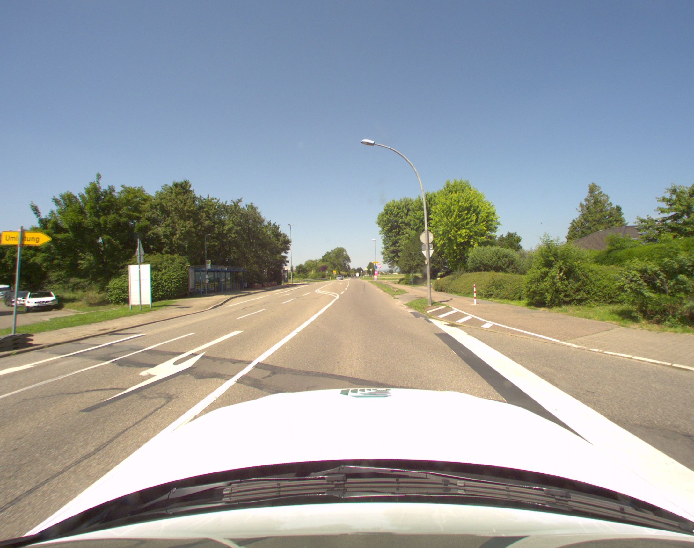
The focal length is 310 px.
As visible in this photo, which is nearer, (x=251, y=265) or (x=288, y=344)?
(x=288, y=344)

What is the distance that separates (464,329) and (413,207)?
40.3m

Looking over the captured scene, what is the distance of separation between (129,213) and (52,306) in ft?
32.0

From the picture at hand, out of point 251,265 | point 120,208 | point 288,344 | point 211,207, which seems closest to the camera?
point 288,344

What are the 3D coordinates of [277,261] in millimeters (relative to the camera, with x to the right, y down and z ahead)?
(-11196, -2065, 51153)

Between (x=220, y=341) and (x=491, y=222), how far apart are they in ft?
115

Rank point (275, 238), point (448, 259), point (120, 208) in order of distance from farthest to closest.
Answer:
1. point (275, 238)
2. point (448, 259)
3. point (120, 208)

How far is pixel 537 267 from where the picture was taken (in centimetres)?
1216

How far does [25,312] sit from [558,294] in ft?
125

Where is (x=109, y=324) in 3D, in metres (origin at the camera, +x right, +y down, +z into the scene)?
(-8.81, 1.84, 11.98)

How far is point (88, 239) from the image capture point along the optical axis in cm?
2268

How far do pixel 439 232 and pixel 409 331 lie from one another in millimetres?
29773

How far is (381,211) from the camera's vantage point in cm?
5175

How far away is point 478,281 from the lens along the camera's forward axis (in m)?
19.4

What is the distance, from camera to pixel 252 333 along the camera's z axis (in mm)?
8548

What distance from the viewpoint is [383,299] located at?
706 inches

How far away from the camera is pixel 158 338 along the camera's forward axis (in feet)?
28.2

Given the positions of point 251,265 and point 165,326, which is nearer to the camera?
point 165,326

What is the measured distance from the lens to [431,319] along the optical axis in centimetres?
1069

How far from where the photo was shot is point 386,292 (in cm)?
2448

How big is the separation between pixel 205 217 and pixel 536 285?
26.8m

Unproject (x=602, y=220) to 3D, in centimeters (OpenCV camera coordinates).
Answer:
(3341, -682, 3859)

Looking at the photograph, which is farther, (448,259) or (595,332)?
(448,259)
